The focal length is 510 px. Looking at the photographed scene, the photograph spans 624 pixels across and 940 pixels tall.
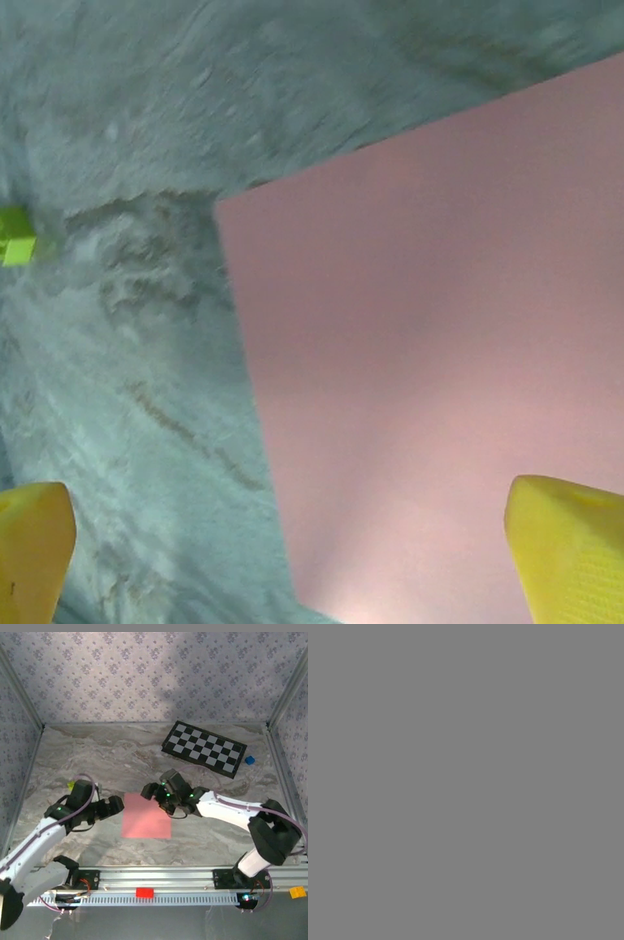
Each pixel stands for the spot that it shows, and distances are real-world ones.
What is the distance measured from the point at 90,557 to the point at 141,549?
0.108 meters

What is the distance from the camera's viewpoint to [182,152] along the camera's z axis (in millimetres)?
238

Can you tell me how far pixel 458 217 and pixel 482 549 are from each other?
0.112 metres

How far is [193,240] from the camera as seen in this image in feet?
0.804

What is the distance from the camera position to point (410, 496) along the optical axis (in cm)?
19.1

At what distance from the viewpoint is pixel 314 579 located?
0.237m

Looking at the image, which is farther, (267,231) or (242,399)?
(242,399)

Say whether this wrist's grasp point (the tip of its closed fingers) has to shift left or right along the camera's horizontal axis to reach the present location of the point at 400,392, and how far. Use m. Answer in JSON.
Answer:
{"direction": "right", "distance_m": 0.036}

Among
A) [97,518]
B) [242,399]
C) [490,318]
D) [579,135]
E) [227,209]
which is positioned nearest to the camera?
[579,135]

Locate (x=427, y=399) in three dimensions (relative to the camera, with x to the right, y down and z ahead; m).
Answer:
(0.040, 0.030, 0.178)

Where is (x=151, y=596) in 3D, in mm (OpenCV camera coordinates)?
(-117, 207, 360)

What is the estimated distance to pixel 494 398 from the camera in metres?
0.162

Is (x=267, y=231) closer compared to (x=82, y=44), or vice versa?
(x=267, y=231)

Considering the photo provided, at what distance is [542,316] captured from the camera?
14.8 cm

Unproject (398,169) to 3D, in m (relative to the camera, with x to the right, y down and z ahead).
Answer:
(0.028, -0.047, 0.168)

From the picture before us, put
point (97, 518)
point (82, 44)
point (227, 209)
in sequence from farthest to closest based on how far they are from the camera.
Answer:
1. point (97, 518)
2. point (82, 44)
3. point (227, 209)

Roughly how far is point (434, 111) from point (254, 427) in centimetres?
16.0

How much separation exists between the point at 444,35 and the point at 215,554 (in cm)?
27.9

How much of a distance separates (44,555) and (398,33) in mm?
165

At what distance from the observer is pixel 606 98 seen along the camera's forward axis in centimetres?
12.8

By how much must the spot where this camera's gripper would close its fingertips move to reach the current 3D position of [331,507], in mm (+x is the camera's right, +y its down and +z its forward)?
(12, 49, 127)

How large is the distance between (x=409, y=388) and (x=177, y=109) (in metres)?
0.164

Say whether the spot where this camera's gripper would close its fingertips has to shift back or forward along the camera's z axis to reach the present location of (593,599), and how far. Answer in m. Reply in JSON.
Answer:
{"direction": "back", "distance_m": 0.021}

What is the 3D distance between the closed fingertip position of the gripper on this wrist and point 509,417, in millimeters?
94

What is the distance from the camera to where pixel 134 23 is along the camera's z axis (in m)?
0.242

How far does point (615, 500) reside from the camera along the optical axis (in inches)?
3.18
